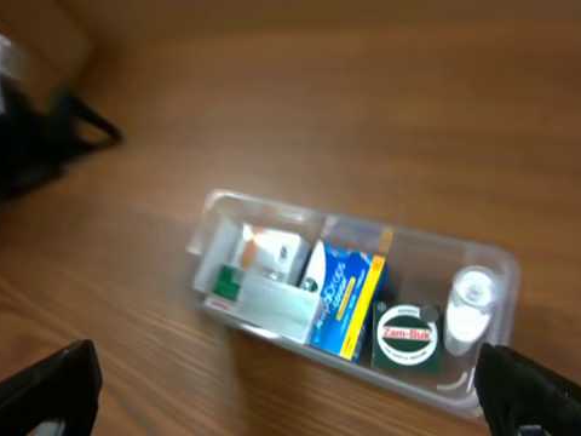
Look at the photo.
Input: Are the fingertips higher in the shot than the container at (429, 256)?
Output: No.
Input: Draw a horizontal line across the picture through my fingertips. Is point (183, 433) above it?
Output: No.
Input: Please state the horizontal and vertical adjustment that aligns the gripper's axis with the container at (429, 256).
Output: Go 14.3 cm right and 14.8 cm down.
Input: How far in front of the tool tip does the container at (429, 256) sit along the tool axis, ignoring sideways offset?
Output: Roughly 30.5 cm.
